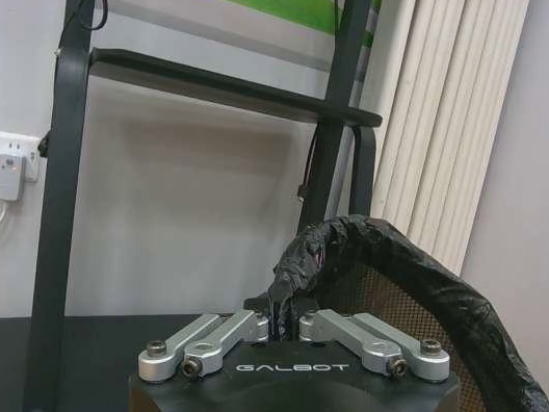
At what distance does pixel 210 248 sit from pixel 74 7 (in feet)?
1.812

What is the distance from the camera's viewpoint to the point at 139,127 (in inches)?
32.84

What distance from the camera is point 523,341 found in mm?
979

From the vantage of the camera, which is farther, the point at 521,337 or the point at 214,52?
the point at 521,337

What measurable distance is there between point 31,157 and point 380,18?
0.808m

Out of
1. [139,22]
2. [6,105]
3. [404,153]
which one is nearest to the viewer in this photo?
[6,105]

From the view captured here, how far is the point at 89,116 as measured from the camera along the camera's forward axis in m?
0.791

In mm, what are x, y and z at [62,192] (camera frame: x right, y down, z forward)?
(-287, -18, 542)

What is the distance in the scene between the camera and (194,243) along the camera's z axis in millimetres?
941

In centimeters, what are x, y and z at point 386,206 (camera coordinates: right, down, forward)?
(25.7, 0.1, 95.4)

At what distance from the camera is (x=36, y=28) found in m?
0.724

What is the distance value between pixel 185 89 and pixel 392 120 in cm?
47.8

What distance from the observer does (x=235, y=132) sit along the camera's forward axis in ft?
3.027

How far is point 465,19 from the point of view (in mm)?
937

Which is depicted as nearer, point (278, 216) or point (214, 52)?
point (214, 52)

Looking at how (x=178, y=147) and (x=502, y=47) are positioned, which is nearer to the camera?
(x=178, y=147)

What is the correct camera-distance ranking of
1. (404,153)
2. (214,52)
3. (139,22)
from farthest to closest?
(404,153)
(214,52)
(139,22)

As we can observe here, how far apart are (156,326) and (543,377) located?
0.869 meters

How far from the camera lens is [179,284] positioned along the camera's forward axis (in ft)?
3.104

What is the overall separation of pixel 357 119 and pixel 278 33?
0.333 metres

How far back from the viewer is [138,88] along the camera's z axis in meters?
0.817

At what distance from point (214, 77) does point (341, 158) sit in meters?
0.474

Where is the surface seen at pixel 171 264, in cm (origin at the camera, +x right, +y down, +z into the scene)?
(-23.7, 13.5, 92.7)
